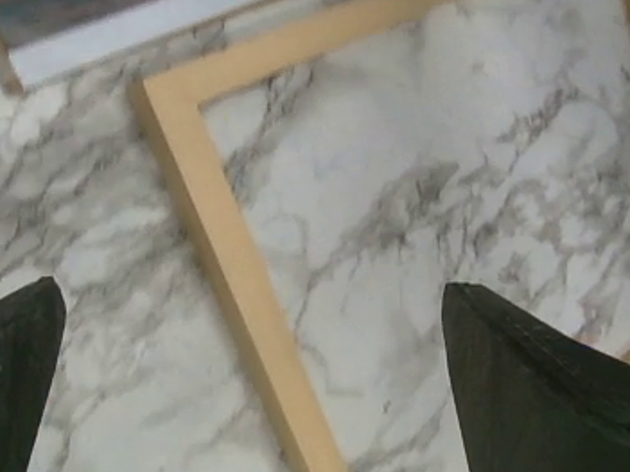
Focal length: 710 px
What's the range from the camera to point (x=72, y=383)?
304 millimeters
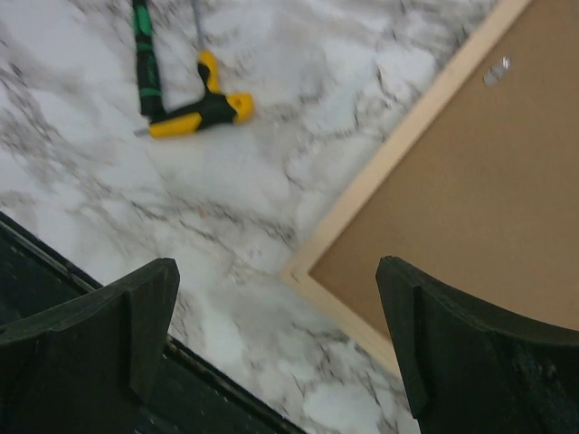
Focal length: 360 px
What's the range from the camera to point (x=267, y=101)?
259 millimeters
